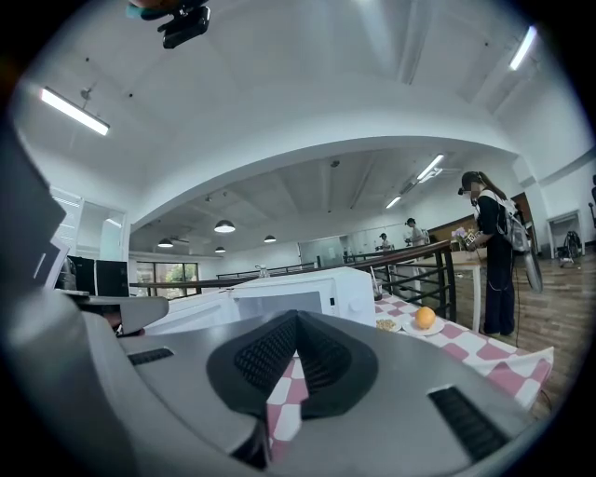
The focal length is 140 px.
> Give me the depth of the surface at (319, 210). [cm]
I'd estimate 417.2 cm.
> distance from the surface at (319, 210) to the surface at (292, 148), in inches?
About 118.1 in apart.
